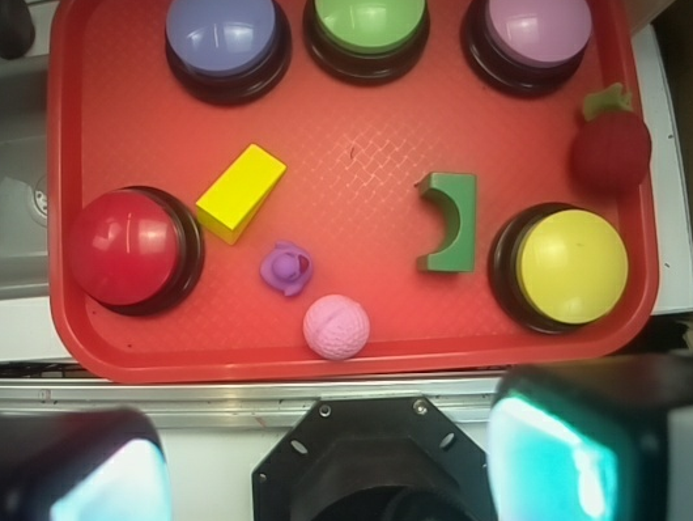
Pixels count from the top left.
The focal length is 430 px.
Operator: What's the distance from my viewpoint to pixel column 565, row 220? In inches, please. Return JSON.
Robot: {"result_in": 11.1}
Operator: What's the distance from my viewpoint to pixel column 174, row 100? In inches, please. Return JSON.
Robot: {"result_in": 12.2}
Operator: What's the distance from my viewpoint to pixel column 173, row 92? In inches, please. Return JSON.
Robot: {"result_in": 12.2}
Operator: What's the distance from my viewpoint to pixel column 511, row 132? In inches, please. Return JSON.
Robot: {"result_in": 12.6}
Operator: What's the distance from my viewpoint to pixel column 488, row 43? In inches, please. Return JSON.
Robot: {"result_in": 12.0}
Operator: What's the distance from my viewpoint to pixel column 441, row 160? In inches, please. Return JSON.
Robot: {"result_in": 12.4}
